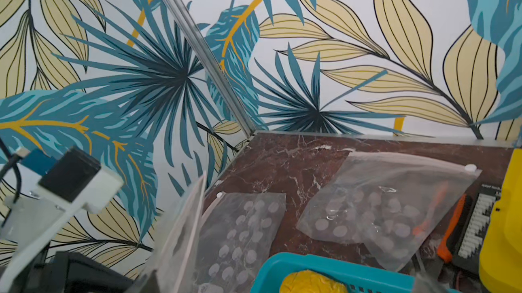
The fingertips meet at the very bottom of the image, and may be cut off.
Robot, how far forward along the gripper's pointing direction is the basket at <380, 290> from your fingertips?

The approach depth from the fingertips to the basket at <380, 290> is about 139 millimetres.

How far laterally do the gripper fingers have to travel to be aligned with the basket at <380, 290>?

To line the gripper up with the basket at <380, 290>, it needs to move 109 millimetres right.

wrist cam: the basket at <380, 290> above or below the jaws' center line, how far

Aligning the fingers with the basket at <380, 290>, as seen in the wrist camera, takes a vertical move of 203 millimetres down.

